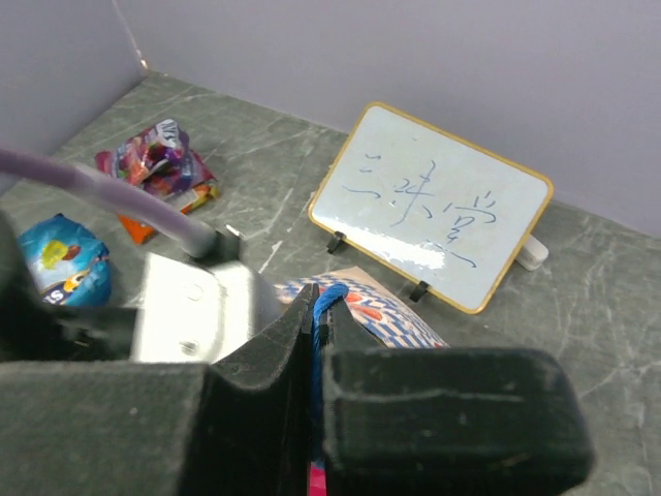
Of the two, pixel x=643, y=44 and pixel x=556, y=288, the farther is pixel x=556, y=288.
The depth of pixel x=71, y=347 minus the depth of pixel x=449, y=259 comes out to -38 centimeters.
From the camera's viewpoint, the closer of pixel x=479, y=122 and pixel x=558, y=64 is pixel x=558, y=64.
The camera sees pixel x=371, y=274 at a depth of 62 centimeters.
